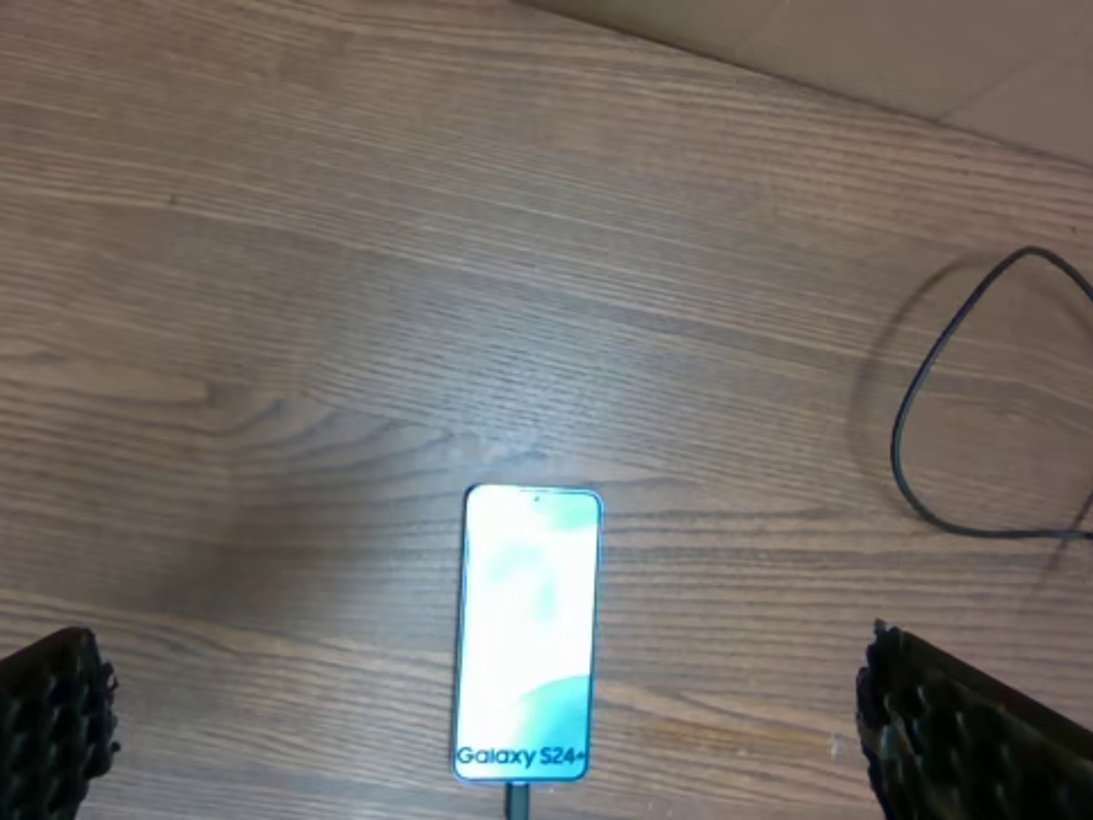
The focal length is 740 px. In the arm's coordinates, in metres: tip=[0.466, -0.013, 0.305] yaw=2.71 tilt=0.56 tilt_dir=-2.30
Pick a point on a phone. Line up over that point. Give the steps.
Phone: at (531, 525)
Spot straight below the gripper: (357, 516)
Error right in the picture ≈ 0.093 m
Error up in the picture ≈ -0.004 m
Picture right, in the arm's axes = (cos(yaw), sin(yaw)) = (cos(2.71), sin(2.71)) = (-0.908, 0.418)
Picture up, in the arm's axes = (-sin(yaw), cos(yaw)) = (-0.418, -0.908)
Move = error right · picture right + error up · picture up = 0.093 · (-0.908, 0.418) + (-0.004) · (-0.418, -0.908) = (-0.083, 0.043) m
Goal = tip + move = (0.466, -0.013) + (-0.083, 0.043) = (0.383, 0.030) m
Length of the move = √((-0.083)² + 0.043²) = 0.093 m
Lined up to begin with (within 0.02 m)? 0.093 ≥ 0.02, so no
